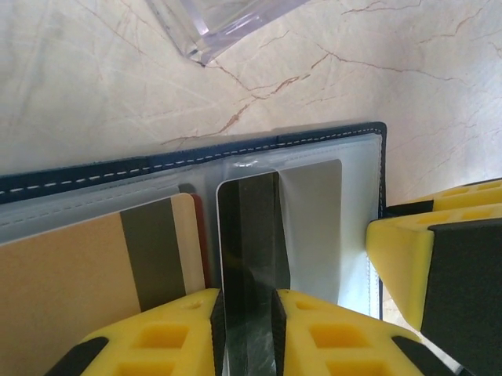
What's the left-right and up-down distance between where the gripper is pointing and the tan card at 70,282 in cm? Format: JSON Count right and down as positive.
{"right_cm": -4.0, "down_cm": -2.3}

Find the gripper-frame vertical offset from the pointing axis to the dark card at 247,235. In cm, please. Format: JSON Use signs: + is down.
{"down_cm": -1.7}

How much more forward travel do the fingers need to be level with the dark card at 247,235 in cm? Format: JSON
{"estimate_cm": 1.2}

